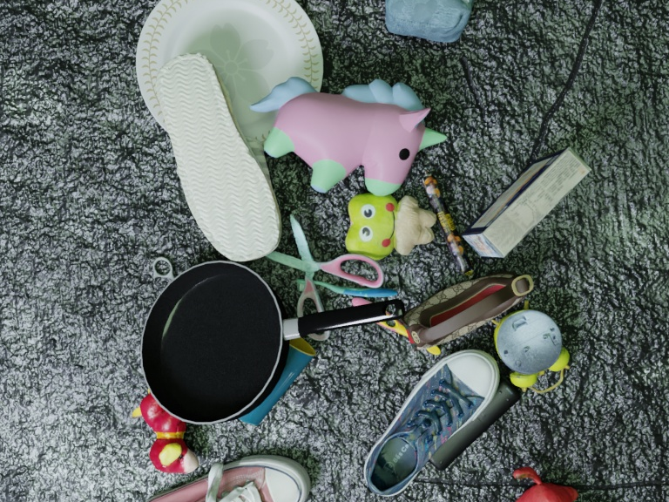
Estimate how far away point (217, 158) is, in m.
0.983
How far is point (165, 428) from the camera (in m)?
1.016
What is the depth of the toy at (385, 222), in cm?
104.2
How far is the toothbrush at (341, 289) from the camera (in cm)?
105.7
